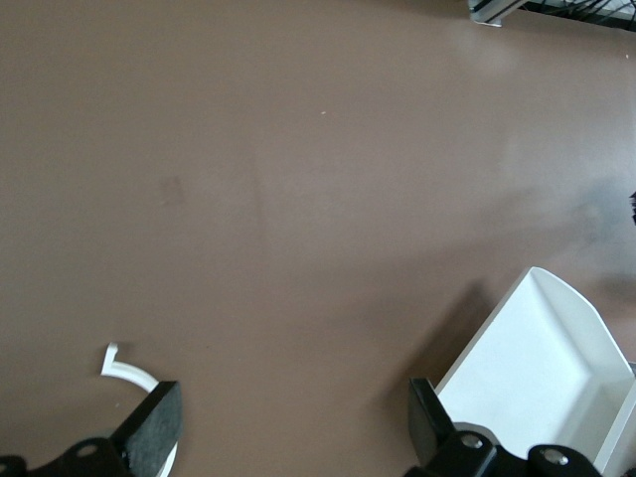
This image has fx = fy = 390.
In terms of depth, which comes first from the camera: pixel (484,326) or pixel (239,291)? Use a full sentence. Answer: Weighing pixel (484,326) against pixel (239,291) for camera distance, the nearer is pixel (239,291).
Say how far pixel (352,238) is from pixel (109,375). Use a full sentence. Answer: distance from pixel (352,238) to pixel (109,375) is roughly 0.308m
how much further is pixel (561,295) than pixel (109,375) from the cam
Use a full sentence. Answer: Relative to the camera, pixel (561,295) is deeper than pixel (109,375) by 0.153m.
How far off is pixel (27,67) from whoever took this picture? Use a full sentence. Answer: From the viewpoint of this photo, pixel (27,67) is 0.355m away.
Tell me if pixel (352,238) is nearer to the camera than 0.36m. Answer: No
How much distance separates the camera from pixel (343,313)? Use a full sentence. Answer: Pixel (343,313) lies at roughly 0.495m from the camera.
